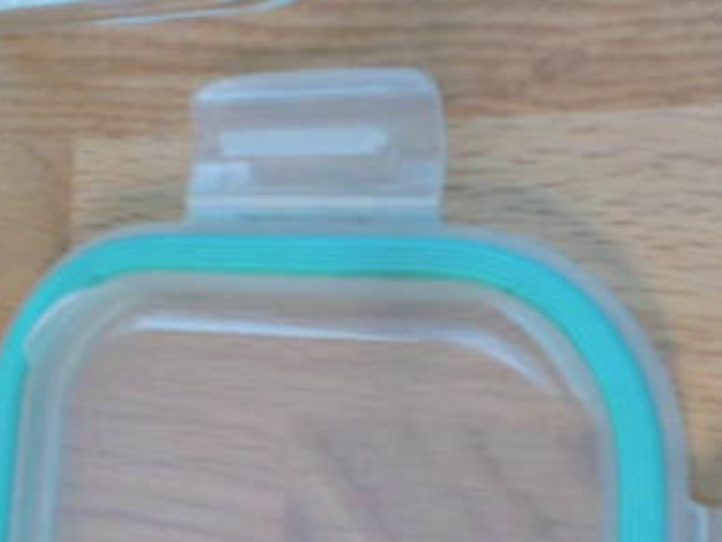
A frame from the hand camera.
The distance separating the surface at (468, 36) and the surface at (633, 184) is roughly 1.5 inches.
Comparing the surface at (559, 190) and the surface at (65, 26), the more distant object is the surface at (65, 26).
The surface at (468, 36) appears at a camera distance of 7.4 inches.
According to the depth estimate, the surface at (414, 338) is 7.3 inches from the camera.
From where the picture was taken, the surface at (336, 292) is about 7.6 inches away.
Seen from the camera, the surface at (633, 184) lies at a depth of 6.9 inches.
